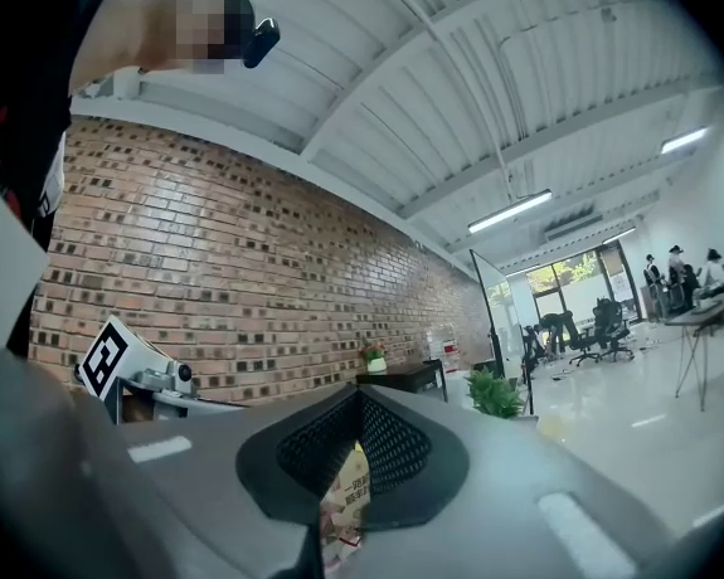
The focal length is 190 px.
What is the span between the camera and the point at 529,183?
76.72 inches

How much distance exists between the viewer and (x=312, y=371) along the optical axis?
946mm

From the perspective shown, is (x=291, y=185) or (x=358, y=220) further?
(x=358, y=220)

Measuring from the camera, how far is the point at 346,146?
1540mm

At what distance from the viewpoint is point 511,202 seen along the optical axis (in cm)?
204.2

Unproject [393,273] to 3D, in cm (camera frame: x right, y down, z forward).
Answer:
(29.9, -15.1, 178.9)

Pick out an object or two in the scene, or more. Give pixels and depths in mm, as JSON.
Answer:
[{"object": "plant", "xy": [496, 394], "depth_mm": 533}]

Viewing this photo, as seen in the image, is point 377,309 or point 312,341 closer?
point 312,341

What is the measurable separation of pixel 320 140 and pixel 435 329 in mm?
1833

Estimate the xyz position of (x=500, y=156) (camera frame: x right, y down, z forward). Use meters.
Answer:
(1.360, -1.316, 1.396)

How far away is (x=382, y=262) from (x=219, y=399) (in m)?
1.52

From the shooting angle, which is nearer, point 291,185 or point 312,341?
point 312,341

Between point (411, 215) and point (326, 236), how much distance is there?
1495 millimetres

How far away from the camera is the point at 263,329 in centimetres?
83.8

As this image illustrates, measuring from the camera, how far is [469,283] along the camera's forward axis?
397.3cm

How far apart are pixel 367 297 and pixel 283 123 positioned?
1607mm

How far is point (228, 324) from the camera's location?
73.0 cm

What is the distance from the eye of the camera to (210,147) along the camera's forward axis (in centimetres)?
82.4
